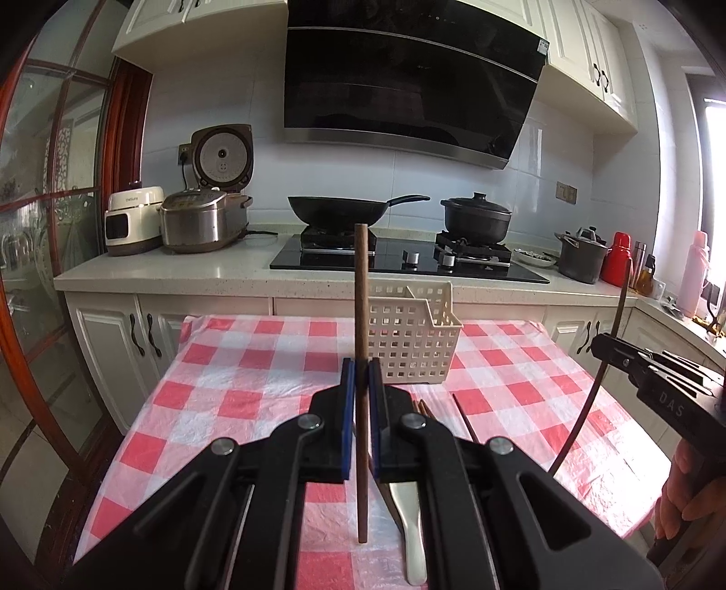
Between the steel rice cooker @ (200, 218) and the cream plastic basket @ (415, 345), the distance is 68 centimetres.
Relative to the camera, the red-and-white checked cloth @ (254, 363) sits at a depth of 44 centimetres.
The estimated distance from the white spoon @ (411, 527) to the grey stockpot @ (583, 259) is 103 centimetres.
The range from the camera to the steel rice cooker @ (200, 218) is 68 centimetres.
